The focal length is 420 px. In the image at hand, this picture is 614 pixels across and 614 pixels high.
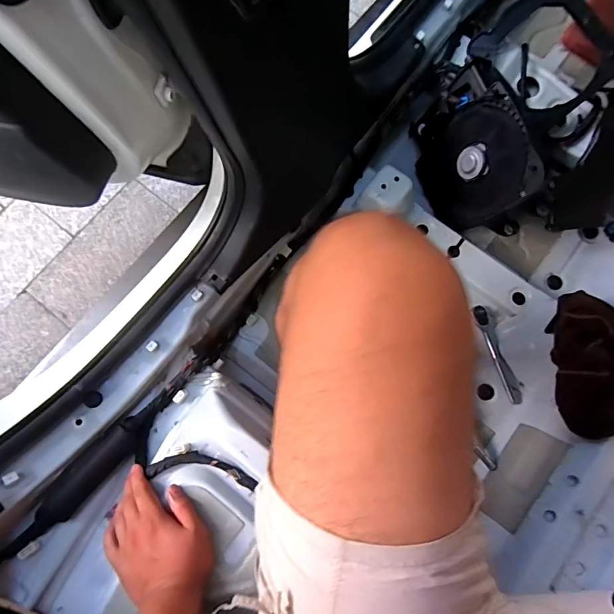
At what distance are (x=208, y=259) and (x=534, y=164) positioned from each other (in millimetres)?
545

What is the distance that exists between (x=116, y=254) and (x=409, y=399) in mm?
1007

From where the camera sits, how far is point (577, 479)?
625 mm

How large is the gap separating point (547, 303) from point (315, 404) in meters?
0.677

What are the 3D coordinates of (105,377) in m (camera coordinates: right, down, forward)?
(-0.299, 0.104, 0.623)

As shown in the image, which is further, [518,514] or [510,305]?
[510,305]

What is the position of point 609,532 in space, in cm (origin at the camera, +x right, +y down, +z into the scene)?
(45.1, 33.4, 61.4)

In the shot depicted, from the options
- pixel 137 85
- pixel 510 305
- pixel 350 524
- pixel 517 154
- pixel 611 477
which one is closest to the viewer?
pixel 350 524

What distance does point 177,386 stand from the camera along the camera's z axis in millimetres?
652

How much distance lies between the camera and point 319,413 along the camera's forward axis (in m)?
0.271

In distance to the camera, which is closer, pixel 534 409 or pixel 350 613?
pixel 350 613

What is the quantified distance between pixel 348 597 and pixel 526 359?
1.996ft

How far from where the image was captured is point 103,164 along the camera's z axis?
574 mm

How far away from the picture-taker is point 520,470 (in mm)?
693

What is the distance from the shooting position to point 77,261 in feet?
3.523

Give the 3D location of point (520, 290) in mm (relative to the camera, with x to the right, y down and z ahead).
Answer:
(407, -32, 788)

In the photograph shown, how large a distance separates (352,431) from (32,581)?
537 millimetres

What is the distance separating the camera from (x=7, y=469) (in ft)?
1.765

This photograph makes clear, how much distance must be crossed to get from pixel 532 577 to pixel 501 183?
62.8 centimetres

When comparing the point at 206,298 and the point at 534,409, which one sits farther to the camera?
the point at 534,409

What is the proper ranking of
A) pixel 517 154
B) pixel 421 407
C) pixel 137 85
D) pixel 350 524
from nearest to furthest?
pixel 421 407, pixel 350 524, pixel 137 85, pixel 517 154

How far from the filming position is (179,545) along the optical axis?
1.629ft

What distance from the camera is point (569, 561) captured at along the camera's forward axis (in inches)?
24.01
